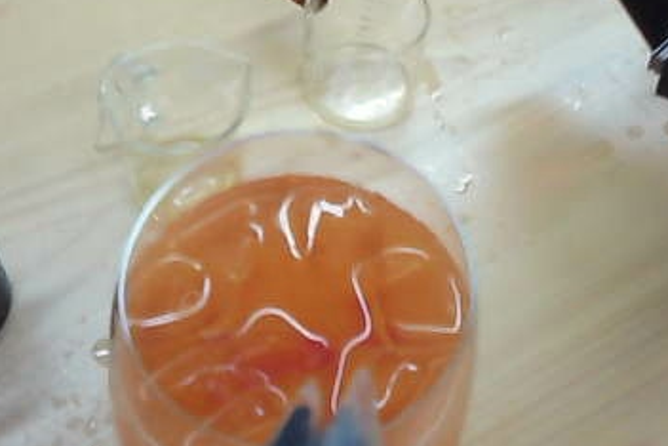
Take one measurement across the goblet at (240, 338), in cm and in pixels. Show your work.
Physical size ≈ 7.1 cm
Edges: (111, 351), (473, 315)
Size in the image = √((473 - 111)² + (351 - 315)²) = 364 px
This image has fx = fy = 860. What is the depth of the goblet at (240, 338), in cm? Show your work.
Distance = focal length × physical size / size in the image = 860 × 7.1 / 364 = 16.8 cm
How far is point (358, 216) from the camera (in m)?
0.191
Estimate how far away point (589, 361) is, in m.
0.366
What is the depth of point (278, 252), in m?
0.183
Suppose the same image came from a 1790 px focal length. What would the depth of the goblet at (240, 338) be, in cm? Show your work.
Distance = focal length × physical size / size in the image = 1790 × 7.1 / 364 = 34.9 cm
